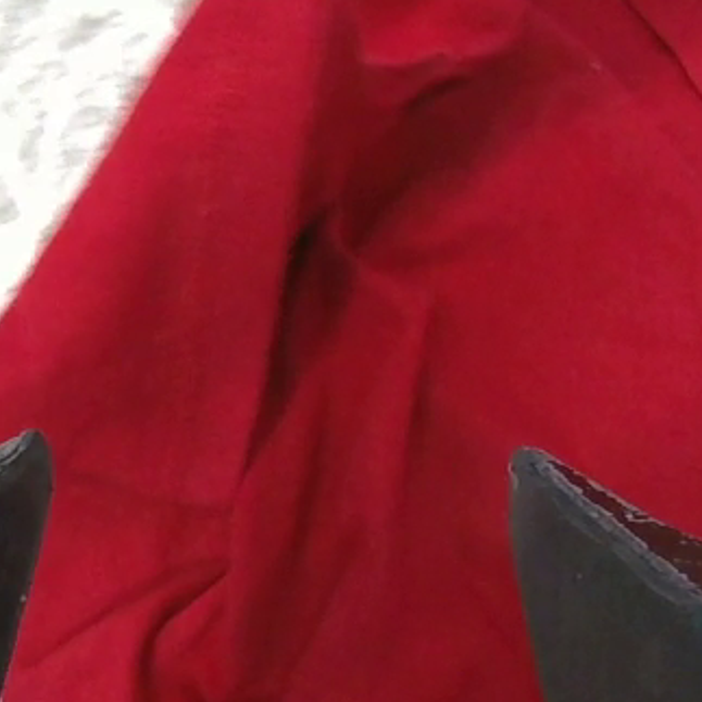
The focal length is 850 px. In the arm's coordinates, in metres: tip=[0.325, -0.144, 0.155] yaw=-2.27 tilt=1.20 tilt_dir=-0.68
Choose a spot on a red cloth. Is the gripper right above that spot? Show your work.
Red cloth: pixel (581, 157)
Going straight down, the gripper lands at: (308, 540)
Error right in the picture ≈ 0.093 m
Error up in the picture ≈ 0.132 m
Picture right, in the arm's axes = (cos(yaw), sin(yaw)) = (cos(-2.27), sin(-2.27)) = (-0.644, -0.765)
Picture up, in the arm's axes = (-sin(yaw), cos(yaw)) = (0.765, -0.644)
Move = error right × picture right + error up × picture up = 0.093 × (-0.644, -0.765) + 0.132 × (0.765, -0.644) = (0.041, -0.156) m
Goal = tip + move = (0.325, -0.144) + (0.041, -0.156) = (0.366, -0.300) m
Distance to move = √(0.041² + (-0.156)²) = 0.161 m
Lined up (within 0.02 m)? 0.161 ≥ 0.02, so no
